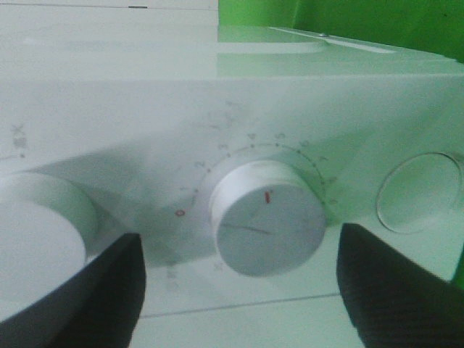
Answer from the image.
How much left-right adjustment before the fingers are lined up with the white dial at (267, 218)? right: 0.4 inches
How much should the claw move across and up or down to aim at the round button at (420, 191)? right: 2.6 inches / up: 0.6 inches
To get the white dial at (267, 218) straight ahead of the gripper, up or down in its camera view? up
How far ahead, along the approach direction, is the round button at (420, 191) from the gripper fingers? 0.6 inches
